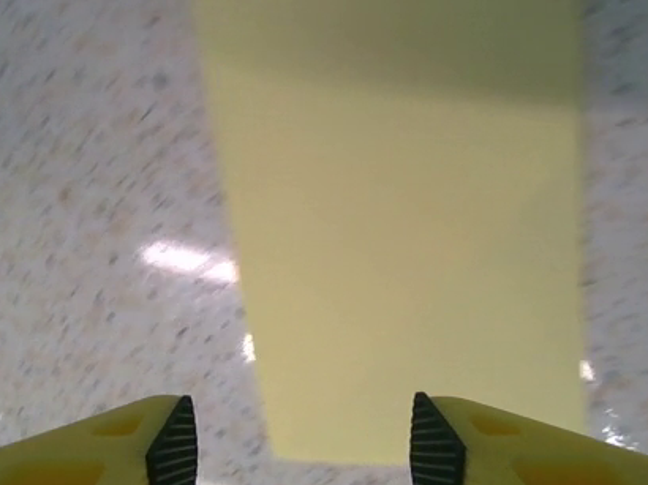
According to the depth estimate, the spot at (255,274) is 18.8 cm from the camera.
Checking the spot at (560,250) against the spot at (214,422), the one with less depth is the spot at (560,250).
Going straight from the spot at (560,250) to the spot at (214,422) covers 12.3 cm.
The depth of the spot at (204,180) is 18.1 cm.
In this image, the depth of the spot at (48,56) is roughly 17.9 cm.
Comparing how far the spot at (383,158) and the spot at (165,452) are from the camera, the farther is the spot at (383,158).
